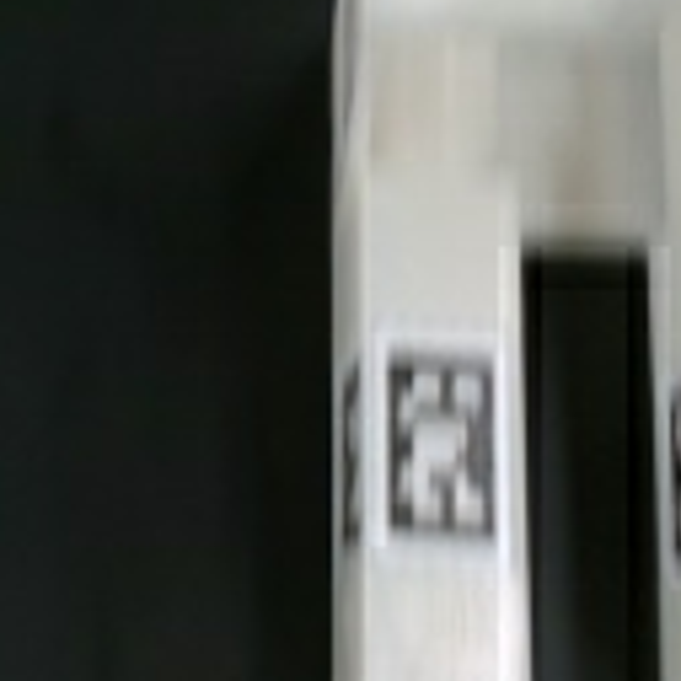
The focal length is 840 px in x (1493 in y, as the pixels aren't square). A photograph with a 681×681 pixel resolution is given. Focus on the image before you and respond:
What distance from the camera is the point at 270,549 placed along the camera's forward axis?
18.7 cm

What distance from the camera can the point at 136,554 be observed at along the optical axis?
0.605 feet

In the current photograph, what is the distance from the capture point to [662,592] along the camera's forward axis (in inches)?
7.58

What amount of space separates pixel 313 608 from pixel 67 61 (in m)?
0.09

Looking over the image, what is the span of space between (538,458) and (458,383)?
40mm

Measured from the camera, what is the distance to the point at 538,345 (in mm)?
196

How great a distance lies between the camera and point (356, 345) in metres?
0.17

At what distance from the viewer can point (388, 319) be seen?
16.1cm

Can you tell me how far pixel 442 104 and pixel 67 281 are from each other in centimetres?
8.6

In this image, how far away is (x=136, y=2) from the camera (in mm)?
195

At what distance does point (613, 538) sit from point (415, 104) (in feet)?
0.23

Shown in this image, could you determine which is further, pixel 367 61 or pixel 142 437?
pixel 142 437

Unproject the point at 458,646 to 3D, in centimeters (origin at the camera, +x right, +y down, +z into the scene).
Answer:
(2.1, 3.1, 15.7)

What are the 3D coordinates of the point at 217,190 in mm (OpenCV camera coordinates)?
(-28, -19, 193)

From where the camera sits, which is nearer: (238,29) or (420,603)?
(420,603)

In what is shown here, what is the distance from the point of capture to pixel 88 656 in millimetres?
182

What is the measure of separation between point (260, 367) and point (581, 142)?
3.04 inches

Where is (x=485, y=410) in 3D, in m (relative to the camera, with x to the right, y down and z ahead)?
(0.027, 0.007, 0.162)

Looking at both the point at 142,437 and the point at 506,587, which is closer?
the point at 506,587

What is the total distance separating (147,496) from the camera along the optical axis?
7.31 inches

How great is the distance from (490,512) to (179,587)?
6.9cm
